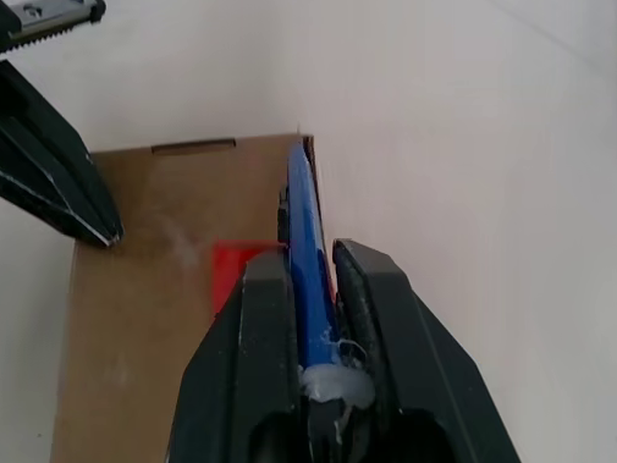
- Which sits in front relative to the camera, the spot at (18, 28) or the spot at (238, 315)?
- the spot at (238, 315)
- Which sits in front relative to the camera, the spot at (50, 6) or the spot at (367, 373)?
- the spot at (367, 373)
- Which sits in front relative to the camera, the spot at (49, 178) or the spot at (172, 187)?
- the spot at (49, 178)
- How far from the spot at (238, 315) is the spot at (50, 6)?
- 6.3 inches
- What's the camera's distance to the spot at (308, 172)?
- 5.0 inches
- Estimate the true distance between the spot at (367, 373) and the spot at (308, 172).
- 2.8 inches
